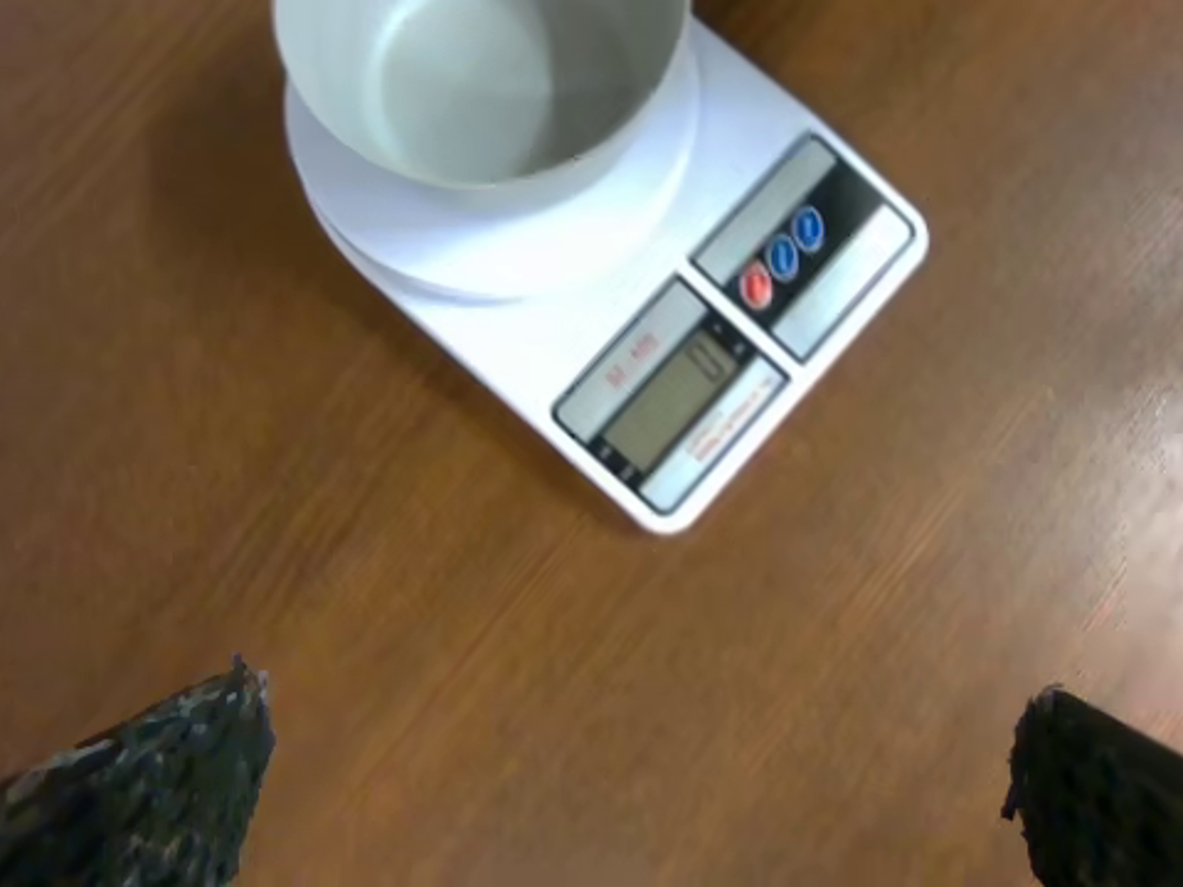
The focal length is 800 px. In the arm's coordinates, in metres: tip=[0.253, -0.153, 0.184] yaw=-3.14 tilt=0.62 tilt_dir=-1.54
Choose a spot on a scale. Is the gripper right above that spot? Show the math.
Scale: at (649, 306)
Spot straight below the gripper: (662, 628)
Error right in the image ≈ -0.006 m
Error up in the image ≈ 0.112 m
Image right, in the arm's axes = (cos(yaw), sin(yaw)) = (cos(-3.14), sin(-3.14)) = (-1.000, -0.002)
Image up, in the arm's axes = (-sin(yaw), cos(yaw)) = (0.002, -1.000)
Move = error right × image right + error up × image up = -0.006 × (-1.000, -0.002) + 0.112 × (0.002, -1.000) = (0.006, -0.112) m
Goal = tip + move = (0.253, -0.153) + (0.006, -0.112) = (0.259, -0.265) m
Distance to move = √(0.006² + (-0.112)²) = 0.112 m
Lined up (within 0.02 m)? 0.112 ≥ 0.02, so no
